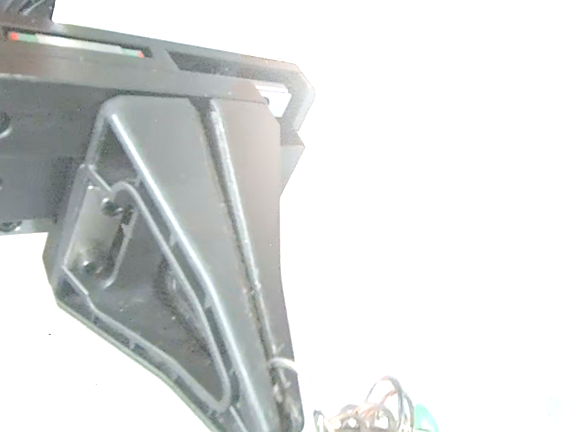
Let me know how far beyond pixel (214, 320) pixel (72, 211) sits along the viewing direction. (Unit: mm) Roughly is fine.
Around 22 mm, I think.
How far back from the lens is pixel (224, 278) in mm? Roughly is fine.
Looks like 126 mm.
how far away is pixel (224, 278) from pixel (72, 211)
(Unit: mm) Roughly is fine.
About 49 mm, straight-line.
